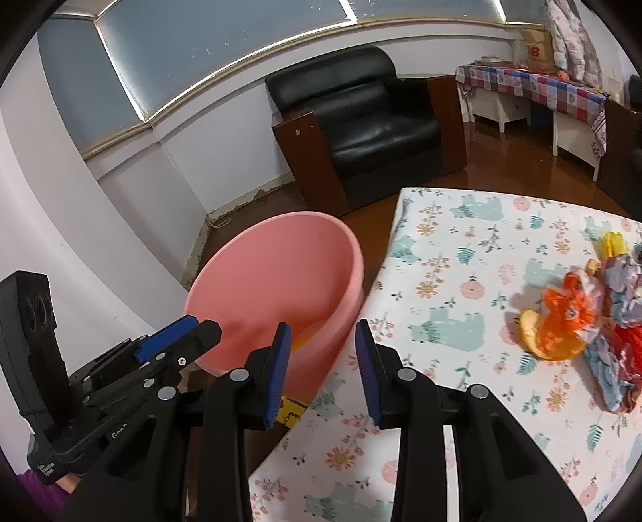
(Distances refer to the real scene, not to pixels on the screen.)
**Question:** Let me check the distance from the spot at pixel column 294, row 407 to the spot at pixel column 228, row 214. Roughly is fine.
**Answer:** The distance from the spot at pixel column 294, row 407 to the spot at pixel column 228, row 214 is 174 centimetres.

**Question:** What depth does the camera see the spot at pixel column 375, row 90 at? Roughly is fine.
**Answer:** The depth of the spot at pixel column 375, row 90 is 118 centimetres.

**Question:** depth check: the spot at pixel column 506, row 311 beyond the spot at pixel column 331, row 137? (yes/no)
**Answer:** no

**Question:** Of the two, the spot at pixel column 294, row 407 and the spot at pixel column 157, row 280, which one is farther back?
**Answer:** Seen from the camera, of the spot at pixel column 294, row 407 and the spot at pixel column 157, row 280 the further one is the spot at pixel column 157, row 280.

**Question:** As seen in the photo, which lies farther from the camera: the spot at pixel column 218, row 373 or the spot at pixel column 228, row 214?
**Answer:** Of the spot at pixel column 218, row 373 and the spot at pixel column 228, row 214, the more remote from the camera is the spot at pixel column 228, row 214.

**Question:** Say how far the spot at pixel column 506, row 311 is from the spot at pixel column 331, row 137. Roughly is fine.
**Answer:** Straight-line distance, the spot at pixel column 506, row 311 to the spot at pixel column 331, row 137: 114 centimetres.

